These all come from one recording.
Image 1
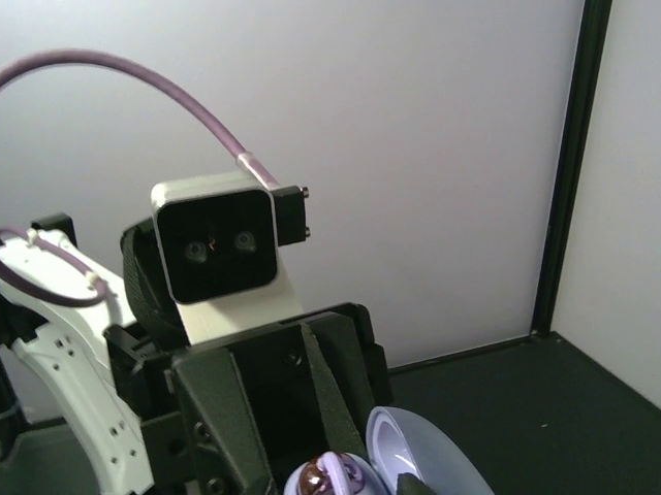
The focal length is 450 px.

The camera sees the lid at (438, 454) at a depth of 4 in.
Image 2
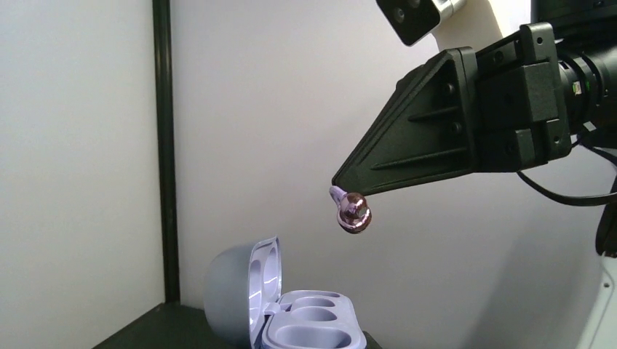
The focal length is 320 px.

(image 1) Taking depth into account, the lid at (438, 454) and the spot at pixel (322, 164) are 25 in apart.
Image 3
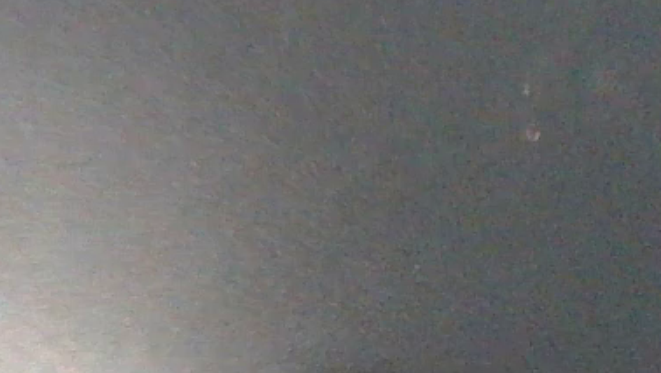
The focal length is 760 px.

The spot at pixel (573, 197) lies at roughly 7 in from the camera.
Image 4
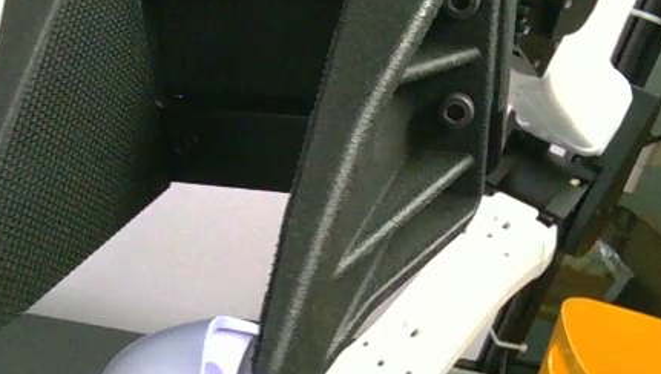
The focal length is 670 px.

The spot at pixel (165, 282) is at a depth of 28 in.
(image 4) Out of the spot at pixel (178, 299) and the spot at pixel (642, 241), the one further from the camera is the spot at pixel (642, 241).
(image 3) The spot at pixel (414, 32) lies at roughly 7 in from the camera.
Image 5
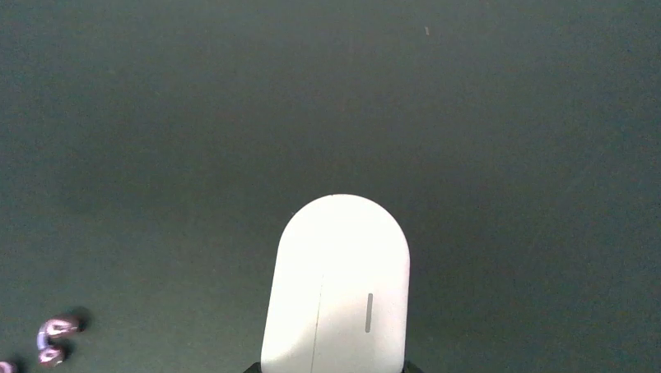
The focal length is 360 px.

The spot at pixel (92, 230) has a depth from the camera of 10 in.
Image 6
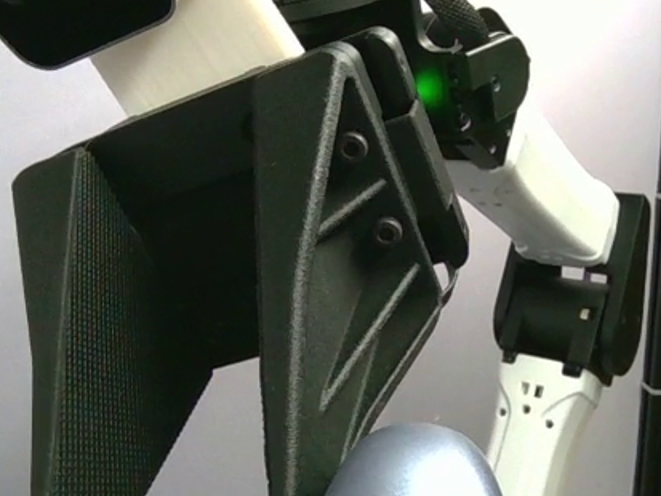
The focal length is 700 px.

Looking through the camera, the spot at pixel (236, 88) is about 6 in away.
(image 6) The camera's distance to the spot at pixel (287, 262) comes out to 5 in.
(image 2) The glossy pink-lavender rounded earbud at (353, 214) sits 6 in from the camera.
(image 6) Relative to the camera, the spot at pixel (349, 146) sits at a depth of 6 in.
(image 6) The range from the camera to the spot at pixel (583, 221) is 17 in.
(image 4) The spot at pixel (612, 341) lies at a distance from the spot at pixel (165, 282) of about 20 in.
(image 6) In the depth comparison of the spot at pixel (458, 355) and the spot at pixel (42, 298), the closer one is the spot at pixel (42, 298).
